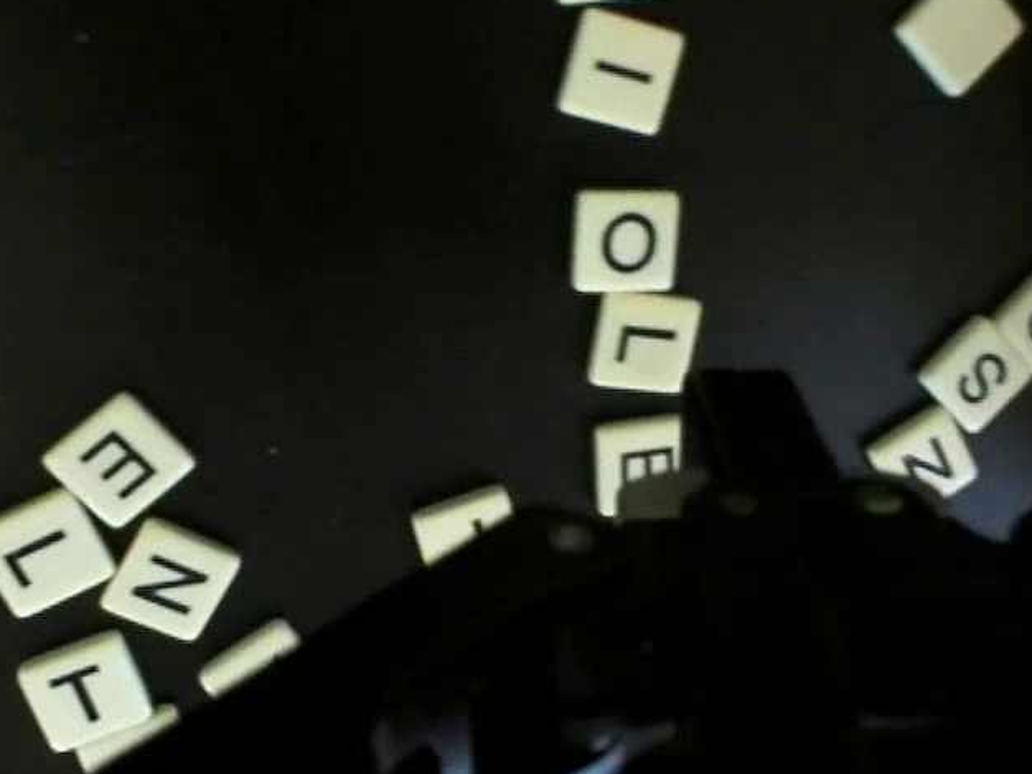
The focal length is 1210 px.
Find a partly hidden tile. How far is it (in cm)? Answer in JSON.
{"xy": [40, 552], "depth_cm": 21.8}
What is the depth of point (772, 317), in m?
0.24
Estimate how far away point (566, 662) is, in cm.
12.1
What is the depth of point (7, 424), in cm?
21.2
